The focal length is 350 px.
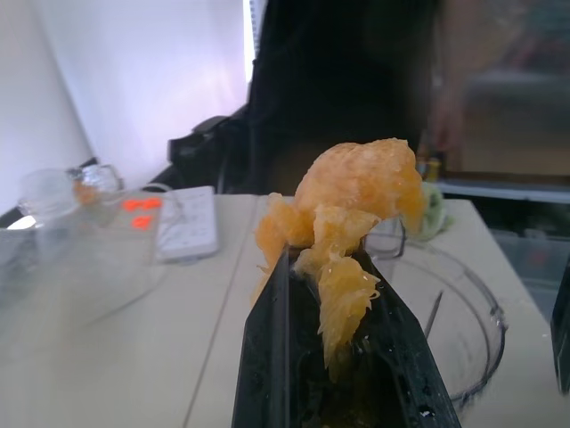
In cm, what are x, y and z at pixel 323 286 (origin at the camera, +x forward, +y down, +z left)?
(6.8, 1.4, -0.8)

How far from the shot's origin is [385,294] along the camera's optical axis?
0.065 meters

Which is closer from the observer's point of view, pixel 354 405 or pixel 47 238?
pixel 354 405

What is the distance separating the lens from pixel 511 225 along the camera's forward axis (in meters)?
1.003

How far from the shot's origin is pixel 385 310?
0.062 m

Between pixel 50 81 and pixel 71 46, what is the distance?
0.116m

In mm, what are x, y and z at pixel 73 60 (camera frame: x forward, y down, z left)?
(852, -382, 517)

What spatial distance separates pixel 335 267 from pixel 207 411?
1.048 feet

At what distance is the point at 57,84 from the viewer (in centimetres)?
81.6

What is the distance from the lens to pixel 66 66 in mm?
834

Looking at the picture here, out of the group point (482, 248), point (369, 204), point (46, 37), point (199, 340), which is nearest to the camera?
point (369, 204)

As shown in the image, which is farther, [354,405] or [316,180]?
[316,180]

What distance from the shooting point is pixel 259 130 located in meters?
0.832

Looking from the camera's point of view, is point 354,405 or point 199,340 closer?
point 354,405

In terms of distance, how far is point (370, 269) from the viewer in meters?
0.071

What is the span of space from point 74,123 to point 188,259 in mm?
604

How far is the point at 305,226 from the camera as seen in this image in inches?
3.66

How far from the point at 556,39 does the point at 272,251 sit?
110.4cm

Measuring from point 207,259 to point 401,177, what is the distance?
0.448 metres

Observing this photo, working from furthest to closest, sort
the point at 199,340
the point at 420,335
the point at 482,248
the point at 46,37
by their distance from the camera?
the point at 46,37
the point at 482,248
the point at 199,340
the point at 420,335

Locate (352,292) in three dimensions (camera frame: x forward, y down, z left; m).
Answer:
(0.065, 0.015, -0.013)

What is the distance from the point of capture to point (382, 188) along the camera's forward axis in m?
0.089

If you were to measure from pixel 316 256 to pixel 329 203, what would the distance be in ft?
0.060
